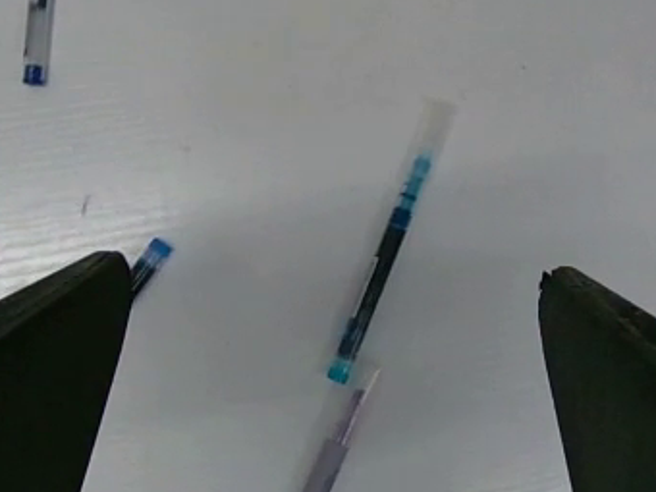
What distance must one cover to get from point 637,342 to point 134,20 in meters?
0.297

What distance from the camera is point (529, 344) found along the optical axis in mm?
372

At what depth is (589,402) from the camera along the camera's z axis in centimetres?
11.7

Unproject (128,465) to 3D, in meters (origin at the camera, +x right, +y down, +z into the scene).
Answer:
(-0.086, 0.094, 0.337)

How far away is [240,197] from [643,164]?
209 millimetres

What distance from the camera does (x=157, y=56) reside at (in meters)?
0.342

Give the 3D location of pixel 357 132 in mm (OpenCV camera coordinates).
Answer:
(14, -54, 358)

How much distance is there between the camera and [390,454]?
0.358 m

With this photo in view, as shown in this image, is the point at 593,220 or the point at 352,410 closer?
the point at 352,410

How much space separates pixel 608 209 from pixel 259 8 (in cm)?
20.1

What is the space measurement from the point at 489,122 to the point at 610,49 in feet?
0.265

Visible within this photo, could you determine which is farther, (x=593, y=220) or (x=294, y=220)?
(x=593, y=220)

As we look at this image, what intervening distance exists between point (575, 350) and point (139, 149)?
10.11 inches

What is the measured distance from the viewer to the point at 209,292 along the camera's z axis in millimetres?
345

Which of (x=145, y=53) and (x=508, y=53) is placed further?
(x=508, y=53)

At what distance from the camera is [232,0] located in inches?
13.74

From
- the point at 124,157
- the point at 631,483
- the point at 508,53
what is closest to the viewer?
the point at 631,483

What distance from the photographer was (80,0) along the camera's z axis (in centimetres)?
33.7

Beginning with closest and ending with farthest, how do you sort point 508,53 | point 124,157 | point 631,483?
point 631,483 → point 124,157 → point 508,53

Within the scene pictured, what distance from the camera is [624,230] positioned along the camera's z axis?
1.255 feet

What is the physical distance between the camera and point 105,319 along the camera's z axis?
0.467 ft

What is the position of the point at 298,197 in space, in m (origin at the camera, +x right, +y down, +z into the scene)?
(-0.014, -0.023, 0.353)

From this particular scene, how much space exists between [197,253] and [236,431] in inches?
3.18
